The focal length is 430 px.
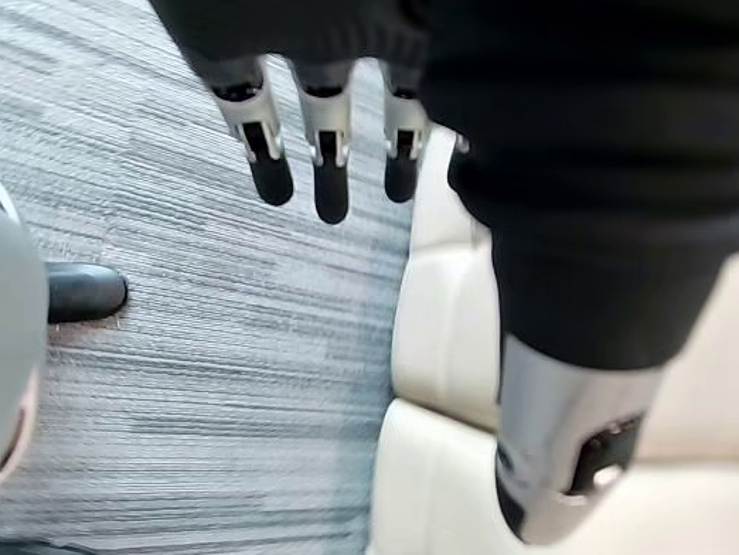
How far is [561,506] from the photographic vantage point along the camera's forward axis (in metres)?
0.084

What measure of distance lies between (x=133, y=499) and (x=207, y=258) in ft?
1.003

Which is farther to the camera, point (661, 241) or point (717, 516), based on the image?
point (717, 516)

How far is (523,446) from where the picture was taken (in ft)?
0.264

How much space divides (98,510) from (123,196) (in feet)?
1.225

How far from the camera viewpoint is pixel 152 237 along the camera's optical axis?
555mm

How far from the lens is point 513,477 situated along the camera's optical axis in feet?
0.286

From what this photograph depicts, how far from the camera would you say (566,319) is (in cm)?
6.7

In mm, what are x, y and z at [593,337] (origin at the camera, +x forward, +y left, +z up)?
(66, -35, -9)

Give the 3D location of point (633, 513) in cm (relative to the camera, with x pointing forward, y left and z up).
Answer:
(33.7, -21.1, -18.8)

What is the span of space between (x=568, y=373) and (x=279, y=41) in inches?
3.03

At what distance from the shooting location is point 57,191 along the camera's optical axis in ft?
1.682

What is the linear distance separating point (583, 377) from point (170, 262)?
0.573 m

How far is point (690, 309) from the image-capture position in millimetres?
60

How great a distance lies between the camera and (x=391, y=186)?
0.179m

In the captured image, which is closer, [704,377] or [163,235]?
[704,377]

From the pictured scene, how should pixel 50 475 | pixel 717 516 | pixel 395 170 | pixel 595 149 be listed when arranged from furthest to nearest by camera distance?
pixel 50 475 > pixel 717 516 > pixel 395 170 > pixel 595 149

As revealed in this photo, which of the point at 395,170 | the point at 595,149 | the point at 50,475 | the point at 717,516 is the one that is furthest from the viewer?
the point at 50,475

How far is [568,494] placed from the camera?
0.082 m

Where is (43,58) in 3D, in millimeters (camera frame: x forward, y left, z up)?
(514, 379, 254)

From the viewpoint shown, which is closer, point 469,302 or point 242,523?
point 469,302

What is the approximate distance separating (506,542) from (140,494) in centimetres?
42.6
